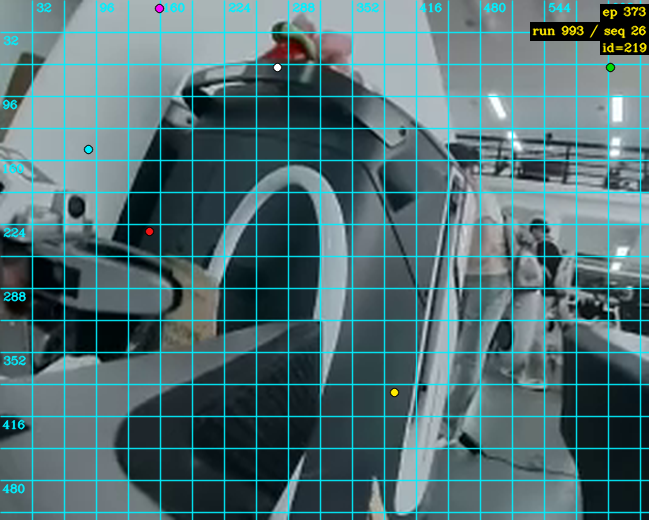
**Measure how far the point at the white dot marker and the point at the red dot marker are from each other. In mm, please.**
roughly 440 mm

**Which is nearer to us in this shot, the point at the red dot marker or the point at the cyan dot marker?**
the point at the cyan dot marker

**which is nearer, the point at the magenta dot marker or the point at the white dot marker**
the point at the white dot marker

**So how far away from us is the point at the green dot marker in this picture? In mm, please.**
roughly 5004 mm

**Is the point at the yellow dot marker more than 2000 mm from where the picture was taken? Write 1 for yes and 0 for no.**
0

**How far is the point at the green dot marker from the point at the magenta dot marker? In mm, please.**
roughly 7961 mm

